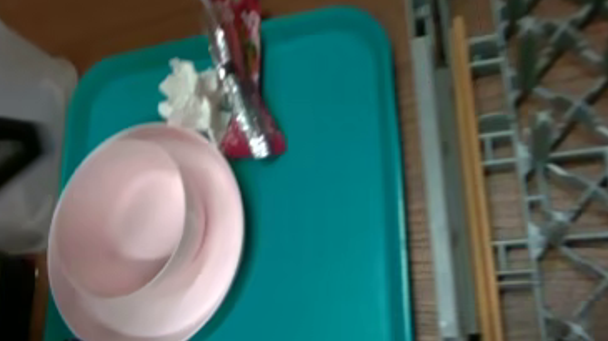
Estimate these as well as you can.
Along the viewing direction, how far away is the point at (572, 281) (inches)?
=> 13 inches
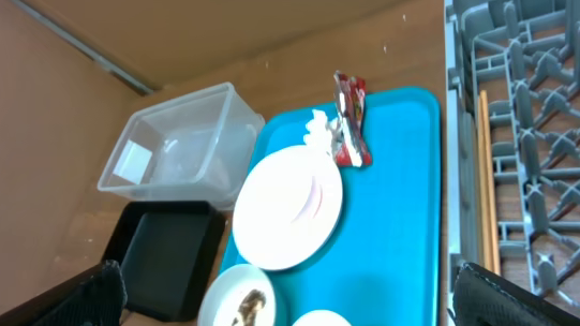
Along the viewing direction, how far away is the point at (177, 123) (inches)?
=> 29 inches
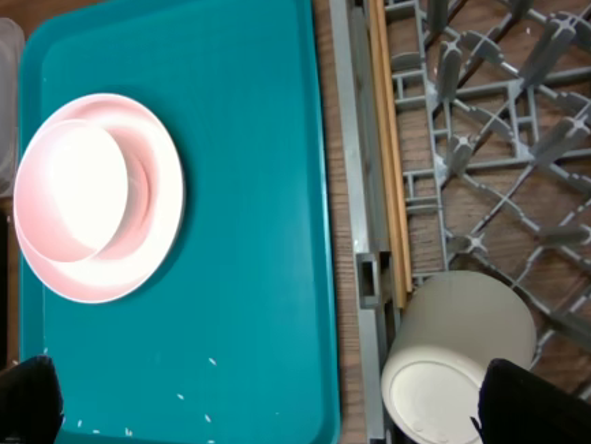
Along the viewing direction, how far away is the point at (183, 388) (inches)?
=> 14 inches
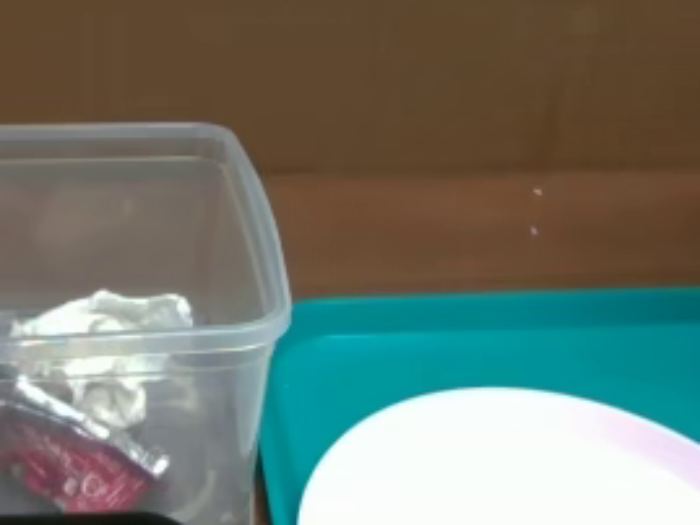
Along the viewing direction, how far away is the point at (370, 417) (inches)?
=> 14 inches
